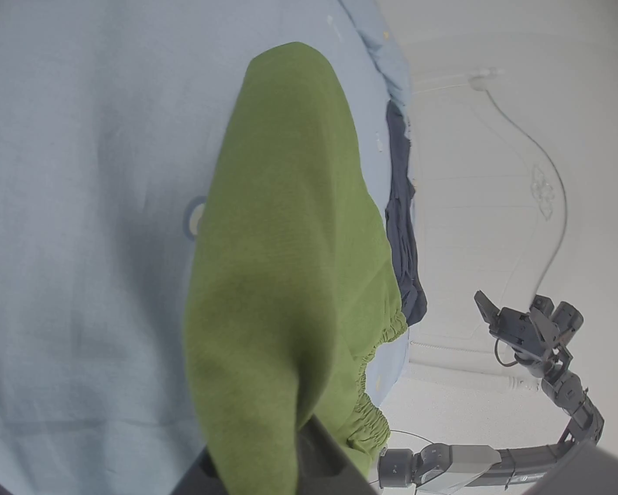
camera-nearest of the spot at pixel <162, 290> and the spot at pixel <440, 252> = spot at pixel <162, 290>
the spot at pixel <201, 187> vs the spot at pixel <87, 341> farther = spot at pixel <201, 187>
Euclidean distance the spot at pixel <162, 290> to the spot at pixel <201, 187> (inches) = 2.0
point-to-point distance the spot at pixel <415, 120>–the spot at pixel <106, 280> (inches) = 51.7
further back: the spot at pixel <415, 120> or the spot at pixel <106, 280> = spot at pixel <415, 120>
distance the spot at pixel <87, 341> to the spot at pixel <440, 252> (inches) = 39.1
